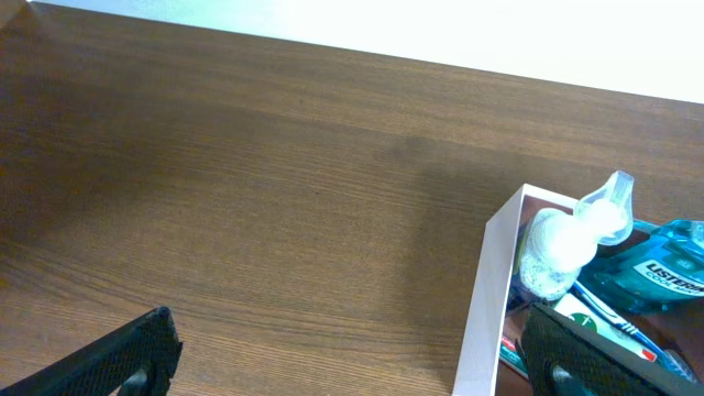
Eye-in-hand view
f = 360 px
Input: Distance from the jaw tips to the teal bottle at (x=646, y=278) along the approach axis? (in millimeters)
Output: 186 mm.
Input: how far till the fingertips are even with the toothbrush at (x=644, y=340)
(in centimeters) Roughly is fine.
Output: 16 cm.
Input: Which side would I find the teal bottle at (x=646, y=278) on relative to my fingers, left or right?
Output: Right.
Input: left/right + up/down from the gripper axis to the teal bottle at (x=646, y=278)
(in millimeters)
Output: Right 266 mm, down 134 mm.
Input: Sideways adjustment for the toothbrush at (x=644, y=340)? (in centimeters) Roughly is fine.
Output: Right 27 cm.
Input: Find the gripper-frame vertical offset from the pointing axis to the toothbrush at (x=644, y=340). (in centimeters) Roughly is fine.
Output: Down 19 cm.
